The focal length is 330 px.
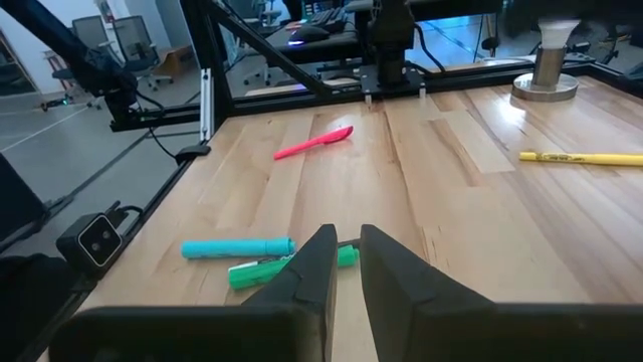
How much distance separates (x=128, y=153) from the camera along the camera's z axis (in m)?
2.792

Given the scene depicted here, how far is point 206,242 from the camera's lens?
0.340m

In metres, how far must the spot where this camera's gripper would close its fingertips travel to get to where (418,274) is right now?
0.040

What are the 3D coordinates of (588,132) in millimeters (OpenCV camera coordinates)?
(366, -70, 439)

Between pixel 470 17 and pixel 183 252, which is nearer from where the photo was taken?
pixel 183 252

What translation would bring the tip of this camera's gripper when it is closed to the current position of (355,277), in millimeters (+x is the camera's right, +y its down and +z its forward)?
(22, 65, 183)

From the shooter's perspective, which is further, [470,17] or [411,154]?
[470,17]

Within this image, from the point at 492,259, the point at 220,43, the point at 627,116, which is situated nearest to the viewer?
the point at 492,259

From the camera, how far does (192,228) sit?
389 mm

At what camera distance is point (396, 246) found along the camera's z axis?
0.087 meters

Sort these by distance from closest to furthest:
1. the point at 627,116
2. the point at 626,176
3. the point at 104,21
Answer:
1. the point at 626,176
2. the point at 627,116
3. the point at 104,21

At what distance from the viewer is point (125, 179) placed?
237.9cm

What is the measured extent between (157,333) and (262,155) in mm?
500

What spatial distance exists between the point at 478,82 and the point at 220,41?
51.4 centimetres

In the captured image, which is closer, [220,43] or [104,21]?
[220,43]

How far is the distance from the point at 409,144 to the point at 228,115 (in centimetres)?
40.0

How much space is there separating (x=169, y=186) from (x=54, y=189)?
2.585 meters

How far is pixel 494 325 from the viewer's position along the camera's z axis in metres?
0.040

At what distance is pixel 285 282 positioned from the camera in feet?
0.218

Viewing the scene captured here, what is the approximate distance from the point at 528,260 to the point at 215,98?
0.604 m

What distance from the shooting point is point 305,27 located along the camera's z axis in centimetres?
99.8

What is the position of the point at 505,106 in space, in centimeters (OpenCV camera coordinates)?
(31.5, -13.0, 54.6)

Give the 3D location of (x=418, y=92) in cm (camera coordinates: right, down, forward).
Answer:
(19.6, -18.0, 64.0)

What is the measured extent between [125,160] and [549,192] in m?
2.992

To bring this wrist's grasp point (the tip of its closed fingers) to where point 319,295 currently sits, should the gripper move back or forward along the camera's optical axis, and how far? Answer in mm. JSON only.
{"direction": "back", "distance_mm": 47}

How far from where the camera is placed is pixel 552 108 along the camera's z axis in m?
0.514

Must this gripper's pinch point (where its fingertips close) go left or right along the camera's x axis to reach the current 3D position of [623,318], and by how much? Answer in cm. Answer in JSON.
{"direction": "right", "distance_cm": 2.2}
